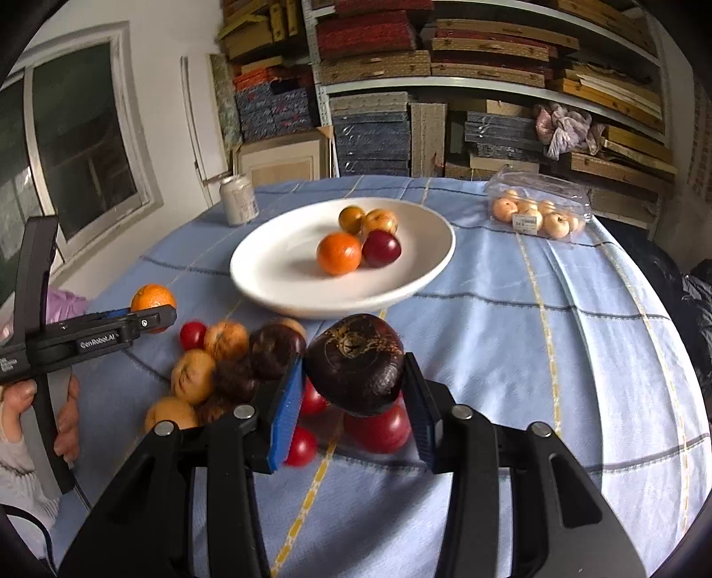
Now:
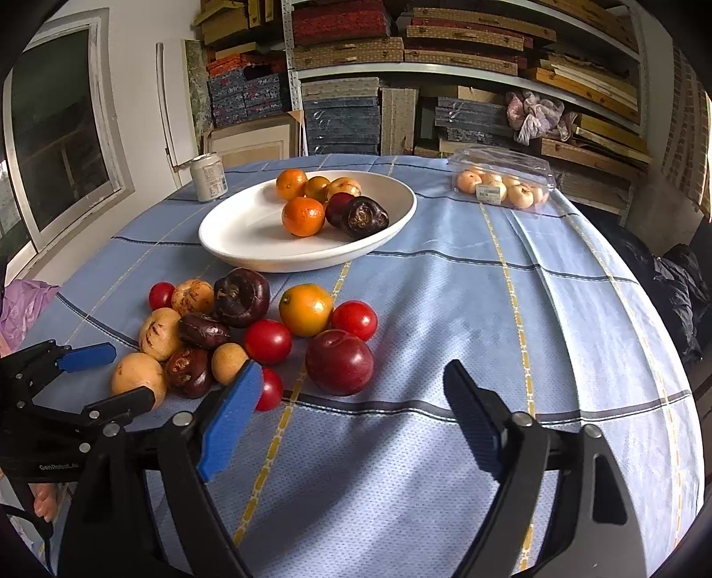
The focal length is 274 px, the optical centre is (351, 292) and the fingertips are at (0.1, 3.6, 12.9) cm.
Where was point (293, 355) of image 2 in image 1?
[329, 409]
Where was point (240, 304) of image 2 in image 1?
[276, 359]
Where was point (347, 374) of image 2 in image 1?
[384, 435]
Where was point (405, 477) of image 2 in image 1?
[432, 532]
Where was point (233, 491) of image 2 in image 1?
[267, 536]
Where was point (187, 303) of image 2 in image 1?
[220, 348]
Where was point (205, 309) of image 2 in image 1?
[238, 355]
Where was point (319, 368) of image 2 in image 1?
[356, 427]
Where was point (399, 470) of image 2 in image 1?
[428, 525]
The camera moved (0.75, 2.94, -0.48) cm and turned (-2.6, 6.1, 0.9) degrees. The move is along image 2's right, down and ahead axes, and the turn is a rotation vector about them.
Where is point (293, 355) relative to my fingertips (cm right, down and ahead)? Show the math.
Match in image 1: (329, 409)
Lens distortion: too large to triangulate
Estimated depth ≈ 18.5 cm
Right of the camera ≈ -4.1 cm
Down from the camera ≈ 4.4 cm
From the fingertips = (right, down, depth) - fingertips = (-4.1, 4.4, 18.5) - (0.1, 3.6, 12.9) = (-4.2, 0.8, 5.6) cm
Between the fingers? no
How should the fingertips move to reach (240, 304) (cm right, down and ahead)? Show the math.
Match in image 1: (276, 359)
Lens distortion: small
Without the rotation = (276, 359) rotated by (2.6, -6.1, -0.9) degrees = (246, 350)
Shift in y = 350 - 304 = 46 px
Pixels from centre = 350 - 292 = 58 px
Depth = (focal length * move down - pixels from centre * move ahead) / shift = (274 * 2.94 - 58 * (-0.48)) / 46 = (805.56 - (-27.84)) / 46 = 833.4 / 46 = 18.1 cm
Right of the camera ≈ -7.8 cm
Down from the camera ≈ 0.8 cm
From the fingertips = (right, down, depth) - fingertips = (-7.8, 0.8, 18.1) - (0.1, 3.6, 12.9) = (-7.9, -2.8, 5.2) cm
Between the fingers? no
